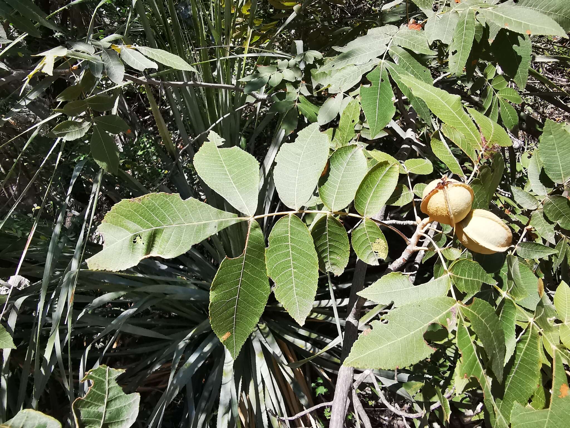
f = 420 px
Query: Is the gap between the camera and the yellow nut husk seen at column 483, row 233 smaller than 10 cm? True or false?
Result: false
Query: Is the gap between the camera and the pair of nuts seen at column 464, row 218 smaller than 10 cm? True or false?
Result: false
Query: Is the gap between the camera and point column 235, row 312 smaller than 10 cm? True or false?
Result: false
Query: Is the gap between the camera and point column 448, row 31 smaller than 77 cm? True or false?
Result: true
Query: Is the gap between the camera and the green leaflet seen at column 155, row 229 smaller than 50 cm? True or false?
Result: true
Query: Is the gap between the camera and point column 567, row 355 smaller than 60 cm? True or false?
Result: true
